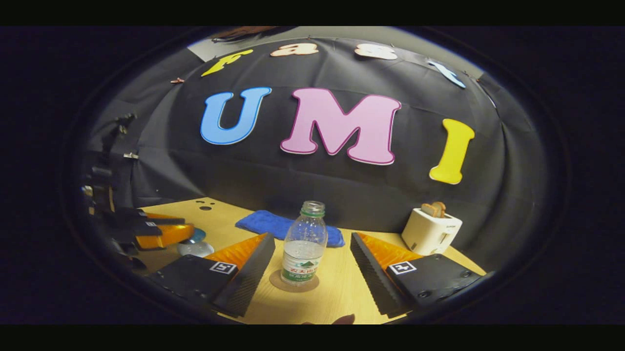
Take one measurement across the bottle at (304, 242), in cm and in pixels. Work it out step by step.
Real span ~ 6.9 cm
Edges: (285, 237), (325, 249)
Span in pixels = sqrt((325 - 285)**2 + (249 - 237)**2) = 42 px
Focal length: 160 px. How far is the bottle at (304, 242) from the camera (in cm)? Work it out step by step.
Depth = focal length * real span / span in pixels = 160 * 6.9 / 42 = 26.3 cm
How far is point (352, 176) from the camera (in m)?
0.604
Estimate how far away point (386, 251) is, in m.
0.103
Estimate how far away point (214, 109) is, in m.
0.598
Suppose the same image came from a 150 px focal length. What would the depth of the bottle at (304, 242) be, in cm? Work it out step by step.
Depth = focal length * real span / span in pixels = 150 * 6.9 / 42 = 24.6 cm
